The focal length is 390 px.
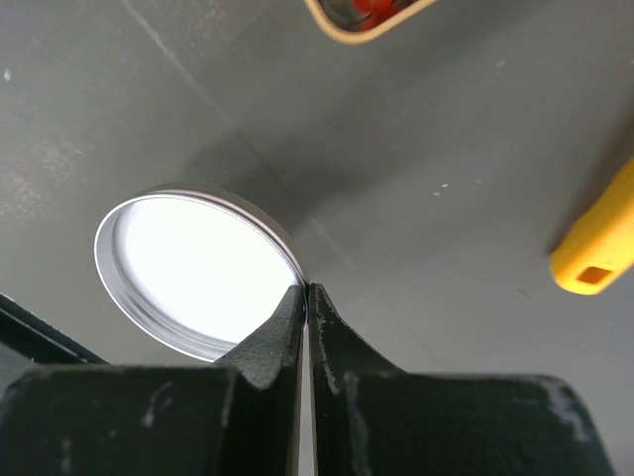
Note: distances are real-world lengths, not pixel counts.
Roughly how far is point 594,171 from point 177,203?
0.177 metres

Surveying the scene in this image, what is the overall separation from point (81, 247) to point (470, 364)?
0.791 feet

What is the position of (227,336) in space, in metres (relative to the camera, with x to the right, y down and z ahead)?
(-0.040, 0.042, 0.171)

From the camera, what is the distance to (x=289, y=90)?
0.156 meters

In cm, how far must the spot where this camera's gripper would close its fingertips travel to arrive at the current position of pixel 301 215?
5.2

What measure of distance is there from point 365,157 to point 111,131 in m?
0.112

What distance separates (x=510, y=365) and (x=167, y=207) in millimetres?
229

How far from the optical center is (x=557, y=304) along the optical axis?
21.7 centimetres

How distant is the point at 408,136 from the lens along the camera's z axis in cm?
16.6

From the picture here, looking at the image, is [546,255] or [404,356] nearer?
[546,255]

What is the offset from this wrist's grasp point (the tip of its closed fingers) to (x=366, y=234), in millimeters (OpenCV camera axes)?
(28, -24, 46)

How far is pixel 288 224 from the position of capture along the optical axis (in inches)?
7.59

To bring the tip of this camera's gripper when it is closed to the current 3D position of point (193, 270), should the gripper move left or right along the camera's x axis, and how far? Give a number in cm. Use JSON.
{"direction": "left", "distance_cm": 4.6}

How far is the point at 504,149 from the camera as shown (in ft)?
0.548

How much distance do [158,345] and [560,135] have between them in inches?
9.81

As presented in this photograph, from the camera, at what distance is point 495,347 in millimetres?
239

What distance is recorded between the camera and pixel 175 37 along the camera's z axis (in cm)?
14.7

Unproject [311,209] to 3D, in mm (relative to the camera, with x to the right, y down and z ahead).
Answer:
(-3, -15, 188)

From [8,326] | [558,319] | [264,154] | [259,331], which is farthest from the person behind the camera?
[8,326]

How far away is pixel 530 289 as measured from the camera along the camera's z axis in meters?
0.211

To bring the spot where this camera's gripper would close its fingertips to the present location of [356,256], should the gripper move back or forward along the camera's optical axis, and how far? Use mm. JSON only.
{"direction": "forward", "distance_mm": 54}

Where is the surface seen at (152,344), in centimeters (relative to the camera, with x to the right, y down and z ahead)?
(-10.6, 6.6, 24.8)

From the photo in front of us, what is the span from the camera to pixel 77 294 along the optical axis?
22.5cm

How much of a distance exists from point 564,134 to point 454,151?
46mm

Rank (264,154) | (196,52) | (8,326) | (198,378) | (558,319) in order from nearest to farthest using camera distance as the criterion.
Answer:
(198,378) → (196,52) → (264,154) → (558,319) → (8,326)

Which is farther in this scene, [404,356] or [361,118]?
[404,356]

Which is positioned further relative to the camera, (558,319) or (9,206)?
(558,319)
